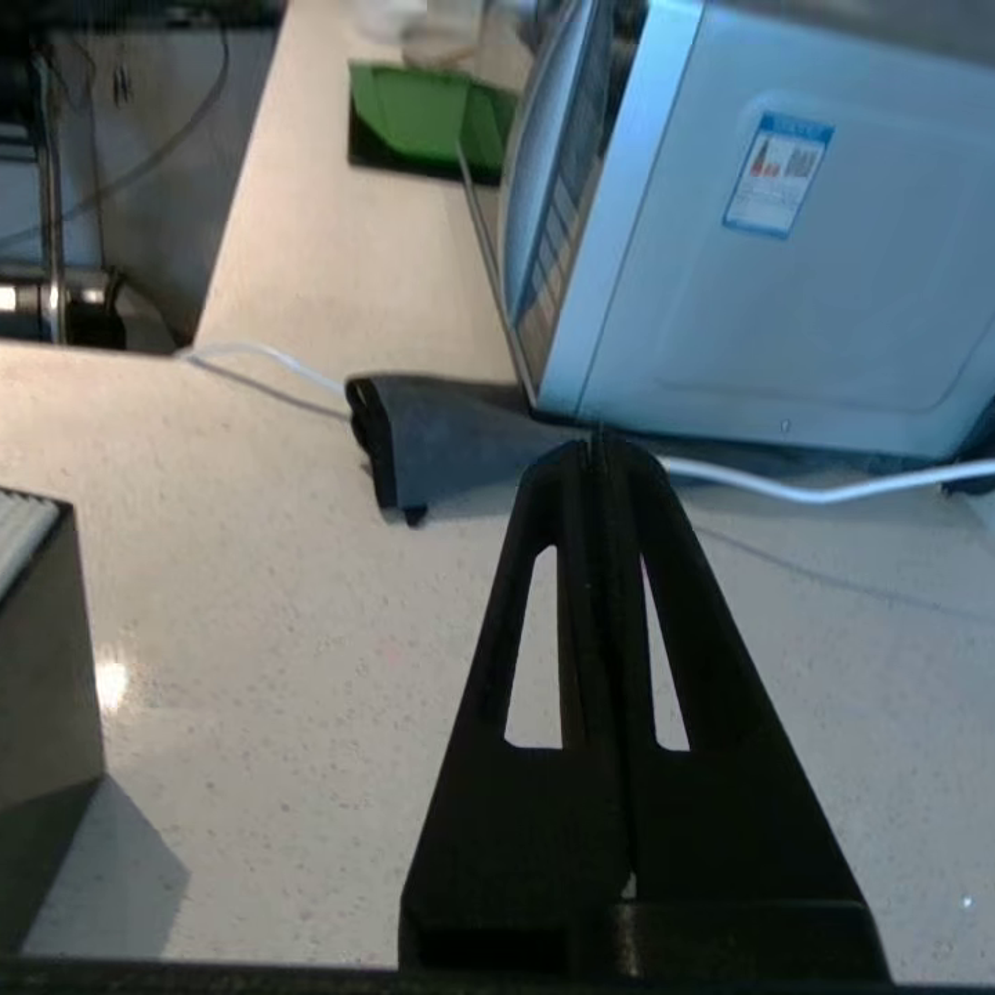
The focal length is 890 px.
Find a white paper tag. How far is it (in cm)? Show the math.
Position in the image: (788, 147)
Edge pixels: (755, 230), (799, 119)
Apparent size = sqrt((799 - 755)^2 + (230 - 119)^2) = 119 px
Actual size: about 6.3 cm
Distance = focal length * actual size / apparent size = 890 * 6.3 / 119 = 47.1 cm
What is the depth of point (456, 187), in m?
0.905
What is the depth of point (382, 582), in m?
0.484
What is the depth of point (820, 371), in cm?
59.2
